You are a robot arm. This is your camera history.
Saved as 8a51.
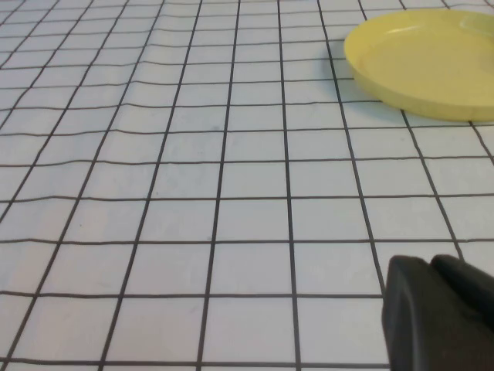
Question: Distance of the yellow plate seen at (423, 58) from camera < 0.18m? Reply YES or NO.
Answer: NO

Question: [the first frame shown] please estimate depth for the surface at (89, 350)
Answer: About 0.242m

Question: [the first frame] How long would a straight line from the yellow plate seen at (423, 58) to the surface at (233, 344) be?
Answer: About 0.334m

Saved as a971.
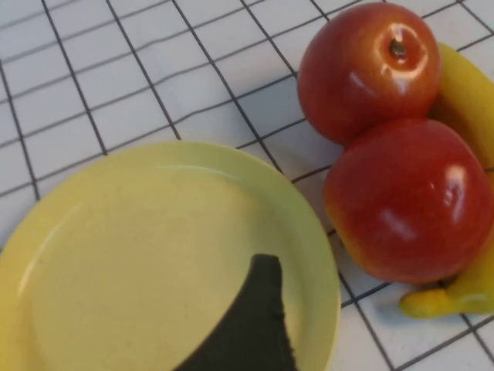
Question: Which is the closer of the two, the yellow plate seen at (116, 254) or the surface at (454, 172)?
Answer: The surface at (454, 172)

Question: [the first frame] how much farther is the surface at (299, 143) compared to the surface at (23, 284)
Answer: About 0.082m

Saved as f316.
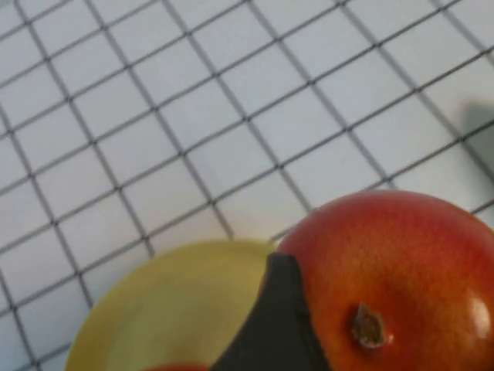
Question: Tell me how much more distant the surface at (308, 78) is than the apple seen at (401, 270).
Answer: About 0.190m

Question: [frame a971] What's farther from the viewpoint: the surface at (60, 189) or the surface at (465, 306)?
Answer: The surface at (60, 189)

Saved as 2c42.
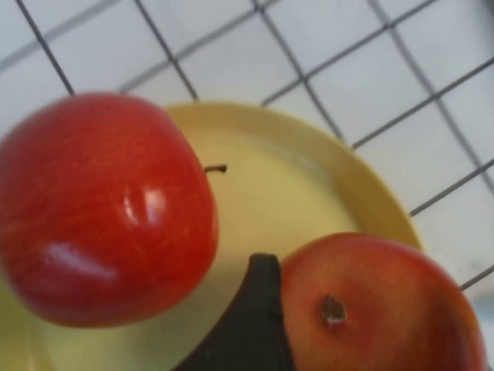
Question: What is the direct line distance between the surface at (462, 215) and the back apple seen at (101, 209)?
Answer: About 0.169m

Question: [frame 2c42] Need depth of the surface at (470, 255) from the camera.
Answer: About 0.218m

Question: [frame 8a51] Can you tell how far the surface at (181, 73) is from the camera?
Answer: About 0.457m

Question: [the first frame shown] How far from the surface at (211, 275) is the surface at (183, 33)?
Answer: About 0.342m

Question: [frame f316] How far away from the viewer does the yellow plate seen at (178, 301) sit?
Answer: About 0.273m

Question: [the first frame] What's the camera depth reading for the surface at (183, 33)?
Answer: About 0.525m

